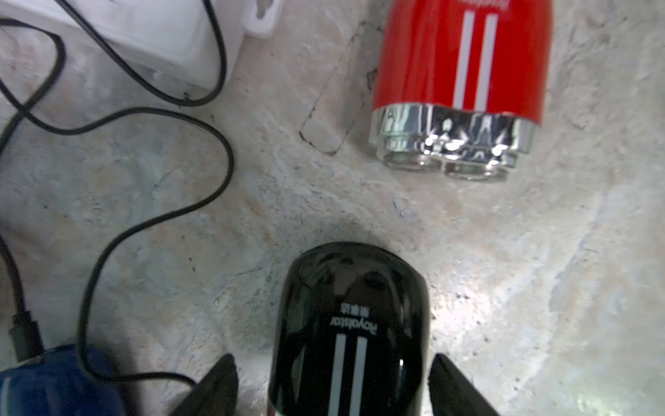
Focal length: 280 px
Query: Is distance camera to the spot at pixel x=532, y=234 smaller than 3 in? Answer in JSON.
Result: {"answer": false}
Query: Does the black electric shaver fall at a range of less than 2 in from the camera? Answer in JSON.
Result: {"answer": false}
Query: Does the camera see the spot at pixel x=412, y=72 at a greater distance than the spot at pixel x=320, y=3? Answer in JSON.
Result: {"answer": false}
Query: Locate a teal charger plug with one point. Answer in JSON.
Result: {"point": null}
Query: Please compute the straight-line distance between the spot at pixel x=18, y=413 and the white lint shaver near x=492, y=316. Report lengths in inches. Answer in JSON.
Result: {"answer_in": null}
